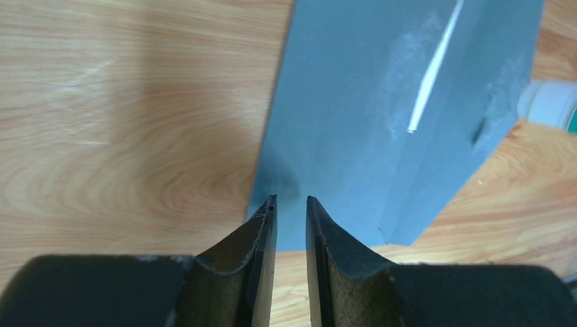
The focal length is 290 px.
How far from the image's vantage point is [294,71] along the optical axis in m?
0.132

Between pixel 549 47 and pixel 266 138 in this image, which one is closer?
pixel 266 138

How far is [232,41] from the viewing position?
11.7cm

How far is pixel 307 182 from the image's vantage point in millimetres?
158

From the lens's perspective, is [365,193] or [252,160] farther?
[365,193]

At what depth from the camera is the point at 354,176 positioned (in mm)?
170

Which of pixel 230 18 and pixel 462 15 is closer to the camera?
pixel 230 18

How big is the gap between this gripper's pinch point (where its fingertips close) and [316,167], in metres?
0.023

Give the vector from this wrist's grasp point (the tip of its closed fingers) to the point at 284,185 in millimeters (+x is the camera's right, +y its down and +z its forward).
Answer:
(-3, -7, 4)

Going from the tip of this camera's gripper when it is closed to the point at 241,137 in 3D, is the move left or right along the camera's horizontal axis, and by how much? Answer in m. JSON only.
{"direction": "left", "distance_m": 0.022}

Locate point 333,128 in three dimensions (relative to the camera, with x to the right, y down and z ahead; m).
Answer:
(0.020, -0.019, 0.151)

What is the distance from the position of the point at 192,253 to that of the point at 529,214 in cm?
32.0

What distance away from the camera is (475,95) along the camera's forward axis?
181 mm

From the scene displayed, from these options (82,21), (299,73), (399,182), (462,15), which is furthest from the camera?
(399,182)

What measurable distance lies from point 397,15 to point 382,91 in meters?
0.036

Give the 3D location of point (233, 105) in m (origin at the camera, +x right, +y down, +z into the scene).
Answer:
(-0.026, -0.026, 0.127)

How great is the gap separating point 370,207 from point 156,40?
0.475 ft

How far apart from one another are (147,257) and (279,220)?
0.419 feet

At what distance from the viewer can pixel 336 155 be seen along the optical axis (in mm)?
159

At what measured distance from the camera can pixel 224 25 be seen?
0.113 meters

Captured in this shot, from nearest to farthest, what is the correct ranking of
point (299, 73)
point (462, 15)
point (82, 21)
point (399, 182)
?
point (82, 21) < point (299, 73) < point (462, 15) < point (399, 182)

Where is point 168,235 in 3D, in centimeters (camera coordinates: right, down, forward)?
(-5.9, 3.2, 13.8)

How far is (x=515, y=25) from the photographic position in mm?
172

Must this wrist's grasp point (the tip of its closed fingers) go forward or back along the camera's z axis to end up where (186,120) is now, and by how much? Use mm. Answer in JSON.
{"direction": "back", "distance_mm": 28}

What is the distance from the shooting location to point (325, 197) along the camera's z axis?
0.167 metres

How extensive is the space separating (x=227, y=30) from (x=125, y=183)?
2.94 inches

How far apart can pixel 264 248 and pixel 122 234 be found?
79mm
